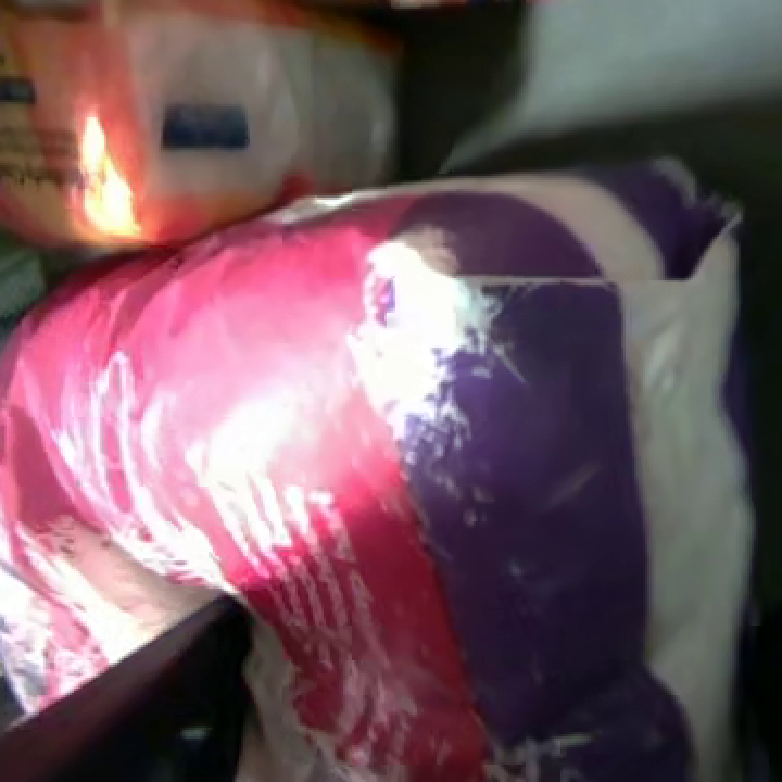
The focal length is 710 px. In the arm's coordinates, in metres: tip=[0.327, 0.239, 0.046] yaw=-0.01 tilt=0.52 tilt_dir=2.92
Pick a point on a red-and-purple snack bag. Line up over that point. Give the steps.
Red-and-purple snack bag: pixel (450, 478)
Going straight down, the gripper lands at: (487, 640)
Gap right in the picture ≈ 0.009 m, after correcting for the viewing angle (in raw pixels, the point is left of the landing spot)
Gap up in the picture ≈ 0.037 m
Picture right, in the arm's axes = (cos(yaw), sin(yaw)) = (cos(-0.01), sin(-0.01)) = (1.000, -0.010)
Picture up, in the arm's axes = (-sin(yaw), cos(yaw)) = (0.010, 1.000)
Move = gap right × picture right + gap up × picture up = 0.009 × (1.000, -0.010) + 0.037 × (0.010, 1.000) = (0.009, 0.037) m
Goal = tip + move = (0.327, 0.239) + (0.009, 0.037) = (0.336, 0.276) m
Length of the move = √(0.009² + 0.037²) = 0.038 m
Lined up before the move (within 0.02 m)? 0.038 ≥ 0.02, so no
